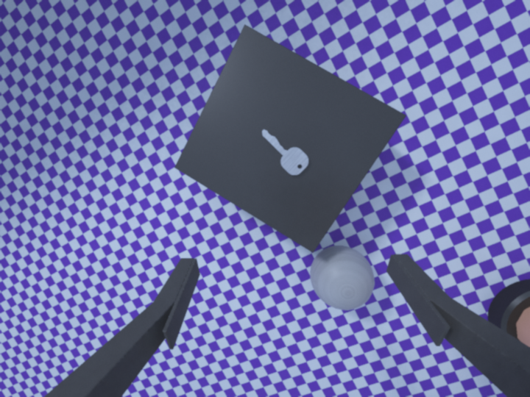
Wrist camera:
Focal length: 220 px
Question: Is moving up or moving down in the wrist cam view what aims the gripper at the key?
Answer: In this camera frame, the fingers aim at the key once they move up.

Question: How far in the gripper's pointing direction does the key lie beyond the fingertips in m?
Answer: Along where the gripper points, the separation between its tips and the key is 0.115 m.

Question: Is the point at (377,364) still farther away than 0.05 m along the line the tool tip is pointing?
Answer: Yes.

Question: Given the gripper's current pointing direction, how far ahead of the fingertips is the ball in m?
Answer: Looking down the gripper's axis, the fingertips are behind the ball by 0.082 m.

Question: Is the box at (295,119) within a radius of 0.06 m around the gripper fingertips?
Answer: No.

